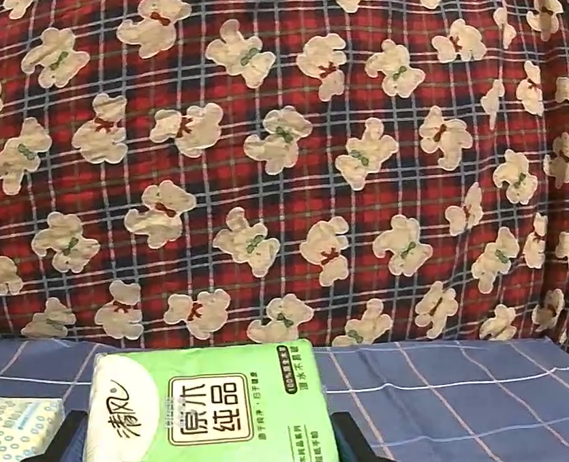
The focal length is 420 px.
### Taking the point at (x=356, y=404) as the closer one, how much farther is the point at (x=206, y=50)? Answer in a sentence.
Subtracting the depth of the point at (x=356, y=404) from that of the point at (x=206, y=50) gives 6.1 centimeters.

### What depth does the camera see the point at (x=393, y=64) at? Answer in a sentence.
The camera sees the point at (x=393, y=64) at a depth of 46.6 centimeters.

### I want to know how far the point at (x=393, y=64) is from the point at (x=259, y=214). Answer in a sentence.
distance from the point at (x=393, y=64) to the point at (x=259, y=214) is roughly 24.6 centimeters

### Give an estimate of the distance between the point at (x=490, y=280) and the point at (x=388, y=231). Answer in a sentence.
A string stretched from the point at (x=490, y=280) to the point at (x=388, y=231) would measure 17.0 centimeters.

